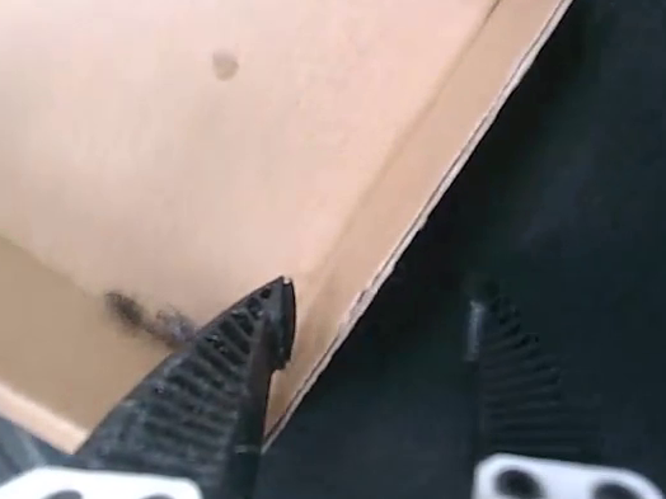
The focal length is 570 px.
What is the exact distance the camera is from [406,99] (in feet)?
0.538

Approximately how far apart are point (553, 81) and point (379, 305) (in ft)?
0.273

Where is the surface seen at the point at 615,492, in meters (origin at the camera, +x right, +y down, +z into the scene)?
(0.038, 0.033, 0.077)

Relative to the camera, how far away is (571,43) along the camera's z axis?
0.531 ft

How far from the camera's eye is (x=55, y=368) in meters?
0.137

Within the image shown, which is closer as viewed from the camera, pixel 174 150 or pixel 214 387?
pixel 214 387

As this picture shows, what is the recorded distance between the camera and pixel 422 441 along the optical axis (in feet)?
0.573

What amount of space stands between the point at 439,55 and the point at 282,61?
1.77 inches

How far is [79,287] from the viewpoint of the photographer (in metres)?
0.167

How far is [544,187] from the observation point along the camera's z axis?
16.7cm

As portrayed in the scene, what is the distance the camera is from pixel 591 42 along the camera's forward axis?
16.2 centimetres

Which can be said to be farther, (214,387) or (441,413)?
(441,413)

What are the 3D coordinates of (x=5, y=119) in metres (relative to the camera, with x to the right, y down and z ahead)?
(-0.089, -0.035, 0.161)

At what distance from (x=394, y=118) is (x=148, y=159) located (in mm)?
71

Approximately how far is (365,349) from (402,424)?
0.026 meters

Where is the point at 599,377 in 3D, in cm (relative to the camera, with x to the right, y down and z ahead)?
(8.2, 4.0, 17.4)

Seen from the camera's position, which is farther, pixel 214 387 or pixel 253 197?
pixel 253 197

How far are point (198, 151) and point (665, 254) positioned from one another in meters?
0.142

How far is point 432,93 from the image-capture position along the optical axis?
0.164 m

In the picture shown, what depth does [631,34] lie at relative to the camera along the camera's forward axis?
0.531ft

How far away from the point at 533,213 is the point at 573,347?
0.043 meters
